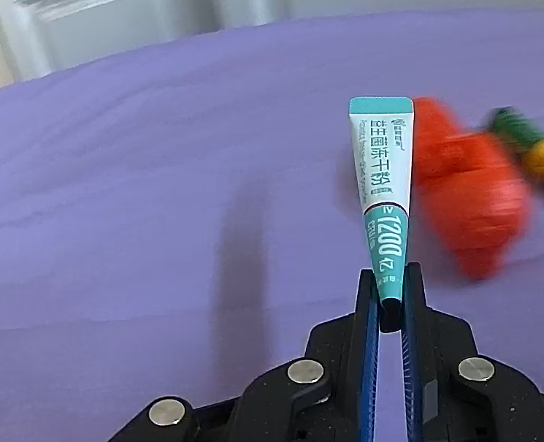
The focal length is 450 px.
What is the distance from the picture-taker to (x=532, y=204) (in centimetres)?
19.7

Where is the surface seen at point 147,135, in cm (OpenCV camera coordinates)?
(-9.0, -5.7, 30.5)

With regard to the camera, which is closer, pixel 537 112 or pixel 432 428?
pixel 432 428

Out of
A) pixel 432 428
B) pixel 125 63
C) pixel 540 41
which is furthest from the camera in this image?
pixel 125 63

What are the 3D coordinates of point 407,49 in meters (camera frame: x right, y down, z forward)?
(0.104, -0.136, 0.324)

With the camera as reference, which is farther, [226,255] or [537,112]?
[537,112]

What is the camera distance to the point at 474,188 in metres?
0.17

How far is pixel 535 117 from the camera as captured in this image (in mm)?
242

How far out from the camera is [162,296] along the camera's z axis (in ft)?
0.69

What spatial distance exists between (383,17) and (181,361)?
1.093 feet

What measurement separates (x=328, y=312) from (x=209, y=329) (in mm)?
53

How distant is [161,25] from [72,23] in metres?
0.15

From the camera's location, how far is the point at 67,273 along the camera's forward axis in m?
0.23

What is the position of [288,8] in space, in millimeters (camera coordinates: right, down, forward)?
(12, -278, 547)

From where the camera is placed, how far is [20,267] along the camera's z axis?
241 mm

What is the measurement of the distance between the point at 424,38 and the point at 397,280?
0.968 feet

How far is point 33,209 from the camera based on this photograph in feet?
0.90

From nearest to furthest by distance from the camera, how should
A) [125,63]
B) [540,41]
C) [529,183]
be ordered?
[529,183]
[540,41]
[125,63]

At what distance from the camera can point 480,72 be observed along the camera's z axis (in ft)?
0.93

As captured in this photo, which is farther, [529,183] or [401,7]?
[401,7]

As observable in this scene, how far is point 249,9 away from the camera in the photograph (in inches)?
21.56

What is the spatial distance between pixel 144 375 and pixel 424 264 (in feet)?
0.44
